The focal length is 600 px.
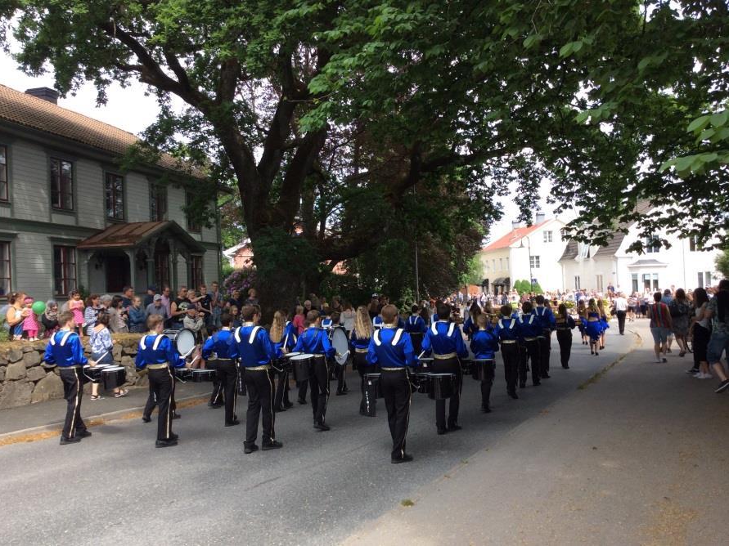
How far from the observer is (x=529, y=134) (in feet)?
43.9

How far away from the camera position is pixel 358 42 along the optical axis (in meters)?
10.7

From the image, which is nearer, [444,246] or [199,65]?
[199,65]

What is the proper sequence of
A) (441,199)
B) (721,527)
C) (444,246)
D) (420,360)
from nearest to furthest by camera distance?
(721,527)
(420,360)
(441,199)
(444,246)

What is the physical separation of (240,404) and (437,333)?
4672mm

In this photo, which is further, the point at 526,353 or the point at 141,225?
the point at 141,225

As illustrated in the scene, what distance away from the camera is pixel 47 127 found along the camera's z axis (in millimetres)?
22398

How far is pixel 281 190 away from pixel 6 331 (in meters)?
8.53

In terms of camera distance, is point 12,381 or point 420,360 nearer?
point 420,360

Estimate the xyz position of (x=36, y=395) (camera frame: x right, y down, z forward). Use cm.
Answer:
(-623, 232, 1134)

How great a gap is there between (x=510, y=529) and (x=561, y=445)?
9.08ft

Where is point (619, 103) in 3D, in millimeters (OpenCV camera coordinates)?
(2907, -1933, 6803)

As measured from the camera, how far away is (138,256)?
25666 millimetres

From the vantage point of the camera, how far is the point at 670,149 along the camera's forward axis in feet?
41.2

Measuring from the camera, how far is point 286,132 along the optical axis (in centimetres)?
1714

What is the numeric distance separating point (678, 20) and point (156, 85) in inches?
535

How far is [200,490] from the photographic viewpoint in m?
6.18

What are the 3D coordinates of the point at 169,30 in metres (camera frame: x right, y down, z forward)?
(-4.18, -5.21, 12.83)

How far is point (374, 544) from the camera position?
455cm

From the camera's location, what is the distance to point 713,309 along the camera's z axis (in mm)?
11622

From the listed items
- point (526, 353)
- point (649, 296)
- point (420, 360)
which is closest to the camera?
point (420, 360)

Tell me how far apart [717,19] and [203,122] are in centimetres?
1294

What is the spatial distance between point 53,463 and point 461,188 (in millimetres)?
17864
